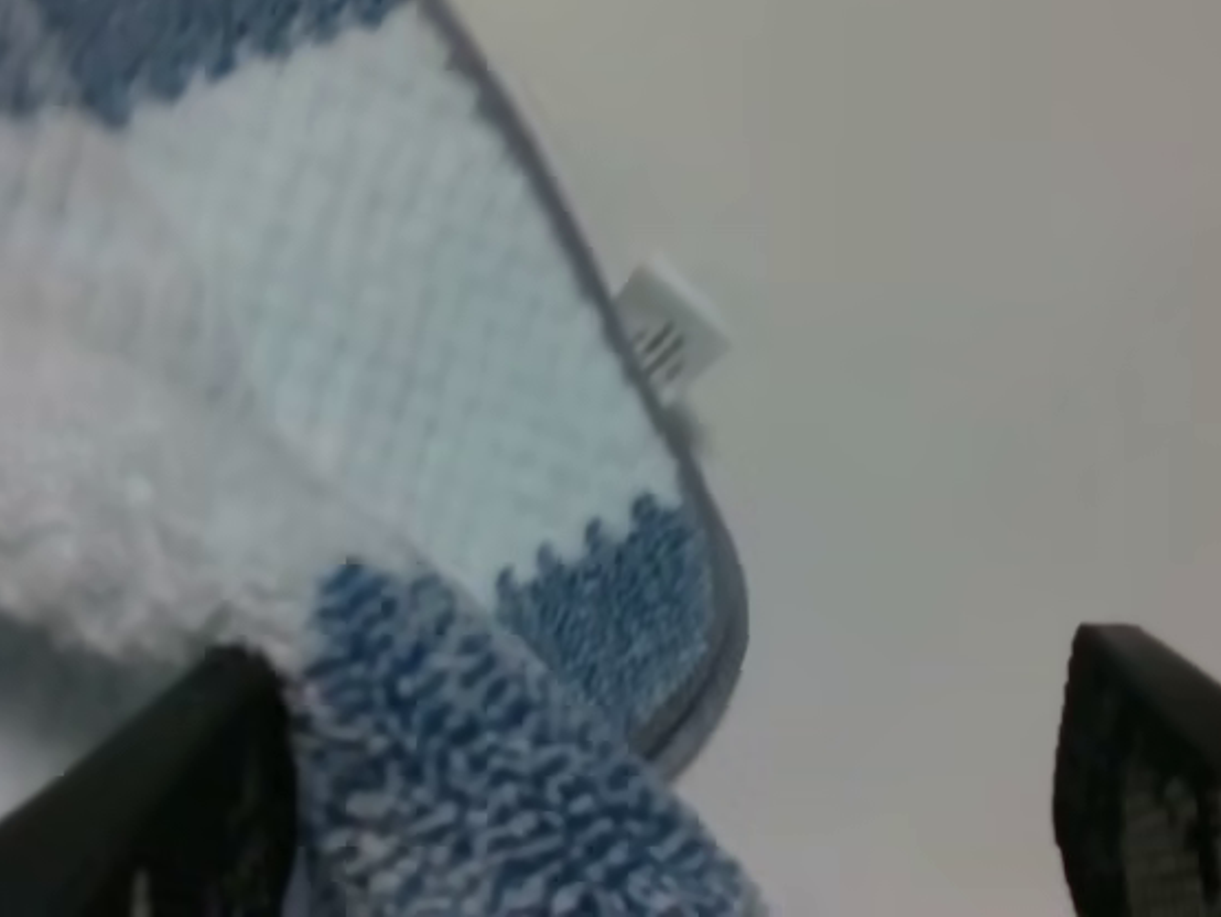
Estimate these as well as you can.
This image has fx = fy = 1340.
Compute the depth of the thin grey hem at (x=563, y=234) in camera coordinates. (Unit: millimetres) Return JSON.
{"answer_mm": 217}
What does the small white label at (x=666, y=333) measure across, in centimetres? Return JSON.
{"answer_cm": 2.0}
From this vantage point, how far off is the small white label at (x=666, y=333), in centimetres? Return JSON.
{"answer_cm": 22.1}
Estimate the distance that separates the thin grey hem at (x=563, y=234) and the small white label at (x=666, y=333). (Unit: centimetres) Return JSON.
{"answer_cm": 2.3}
